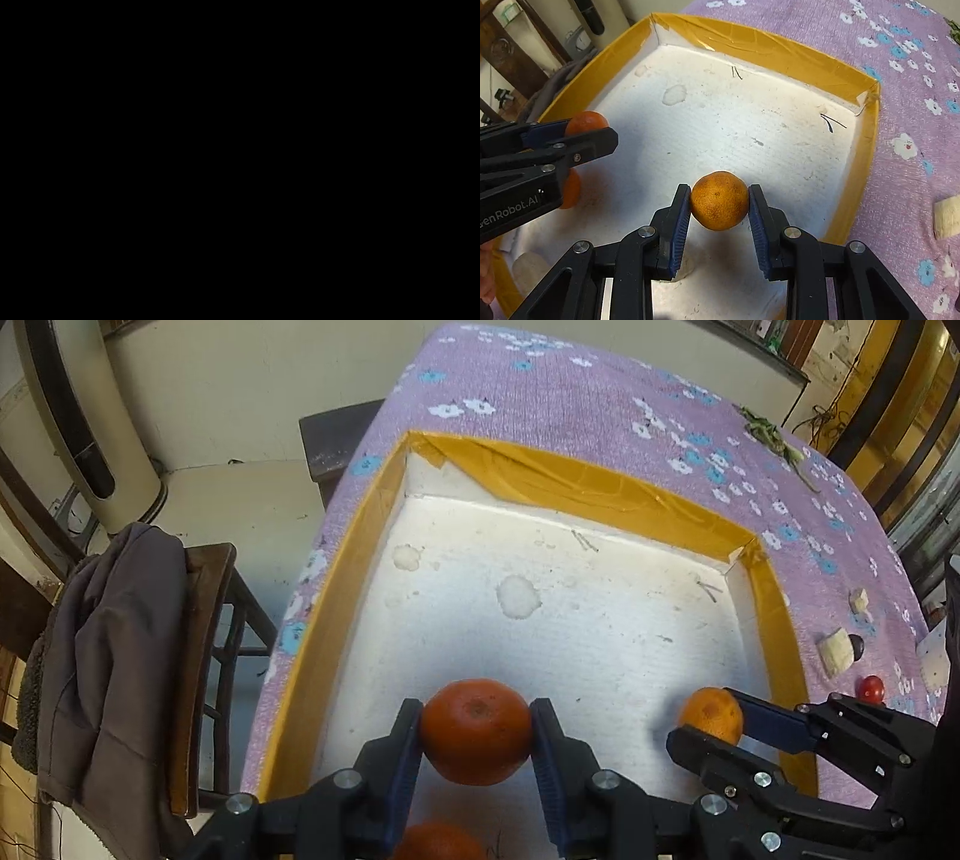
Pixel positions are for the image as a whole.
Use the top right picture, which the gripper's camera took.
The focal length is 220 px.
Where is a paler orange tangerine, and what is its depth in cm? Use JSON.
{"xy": [719, 201], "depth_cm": 10.0}
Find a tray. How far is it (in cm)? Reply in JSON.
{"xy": [629, 181], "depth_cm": 15.4}
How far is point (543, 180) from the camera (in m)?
0.066
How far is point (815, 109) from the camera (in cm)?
16.4
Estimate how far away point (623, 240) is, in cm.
6.8
